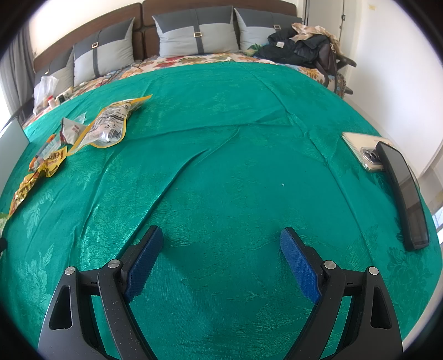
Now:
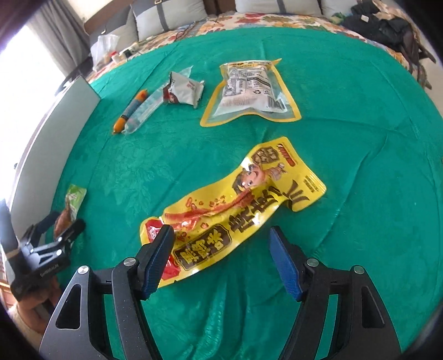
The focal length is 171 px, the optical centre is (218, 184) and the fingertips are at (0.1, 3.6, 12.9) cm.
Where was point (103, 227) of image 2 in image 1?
[15, 242]
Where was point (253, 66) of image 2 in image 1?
[120, 105]
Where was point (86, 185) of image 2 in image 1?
[10, 212]
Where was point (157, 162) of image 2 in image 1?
[47, 189]
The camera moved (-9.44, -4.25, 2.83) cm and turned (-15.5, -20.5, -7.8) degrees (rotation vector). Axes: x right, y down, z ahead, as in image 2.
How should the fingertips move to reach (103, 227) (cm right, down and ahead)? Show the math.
In image 1: (15, 242)
Lens distortion: too large to triangulate
Estimated depth ≈ 15.5 cm
Right of the camera ≈ -12.9 cm
Down from the camera ≈ 4.8 cm
From the fingertips = (right, down, depth) - fingertips = (-12.9, 4.8, 15.5) - (0.1, 3.6, 12.9) = (-13.0, 1.2, 2.6) cm
Is that point where the fingertips would close? no
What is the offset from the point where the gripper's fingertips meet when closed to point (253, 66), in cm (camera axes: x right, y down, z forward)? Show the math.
In image 1: (120, 105)
Lens distortion: too large to triangulate
Estimated depth ≈ 16.5 cm
Right of the camera ≈ 4.2 cm
Down from the camera ≈ -13.9 cm
From the fingertips = (right, down, depth) - fingertips = (4.2, -13.9, 16.5) - (0.1, 3.6, 12.9) = (4.1, -17.5, 3.6) cm
Is that point where the fingertips would close? no
